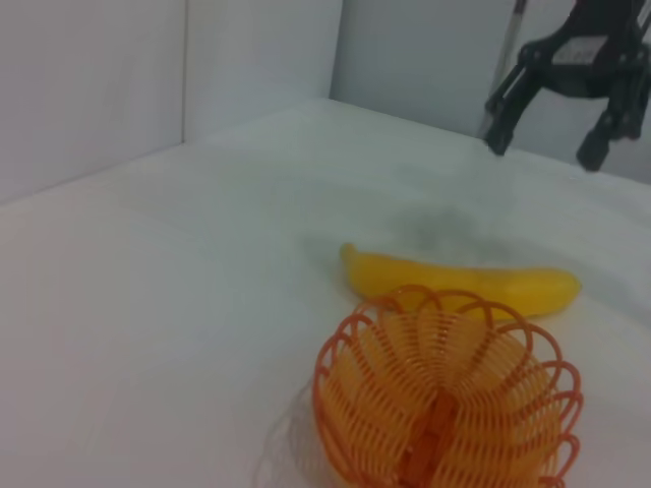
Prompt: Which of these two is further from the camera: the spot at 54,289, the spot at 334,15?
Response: The spot at 334,15, I'd say.

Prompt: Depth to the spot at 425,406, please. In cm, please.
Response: Somewhere near 34.2 centimeters.

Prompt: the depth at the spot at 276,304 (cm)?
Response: Somewhere near 43.1 centimeters.

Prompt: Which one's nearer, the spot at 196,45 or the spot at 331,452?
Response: Going with the spot at 331,452.

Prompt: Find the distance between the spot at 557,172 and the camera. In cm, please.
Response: I'd say 79.3 centimeters.

